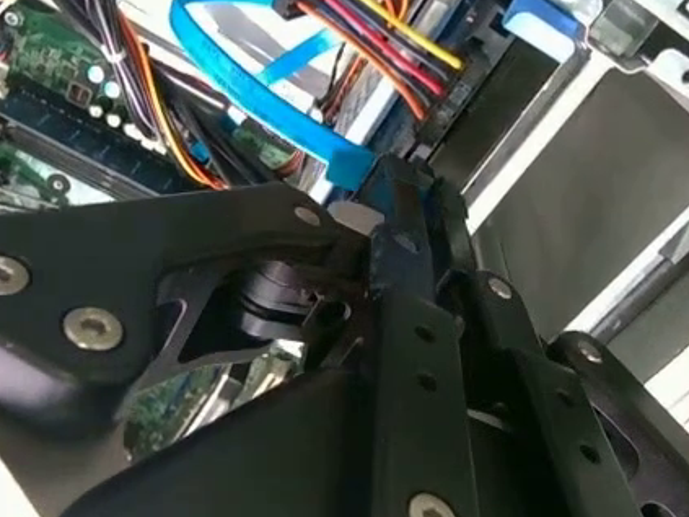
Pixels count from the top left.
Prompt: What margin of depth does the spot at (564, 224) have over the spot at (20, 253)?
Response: Approximately 0.179m.

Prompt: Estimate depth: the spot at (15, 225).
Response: Approximately 0.080m.

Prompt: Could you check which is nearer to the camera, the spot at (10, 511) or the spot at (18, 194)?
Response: The spot at (10, 511).

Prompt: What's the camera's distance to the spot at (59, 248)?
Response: Approximately 0.080m.

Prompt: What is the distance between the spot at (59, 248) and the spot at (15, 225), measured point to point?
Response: Approximately 0.006m.

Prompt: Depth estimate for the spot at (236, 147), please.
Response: Approximately 0.268m.

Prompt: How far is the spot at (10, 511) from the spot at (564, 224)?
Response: Approximately 0.228m.

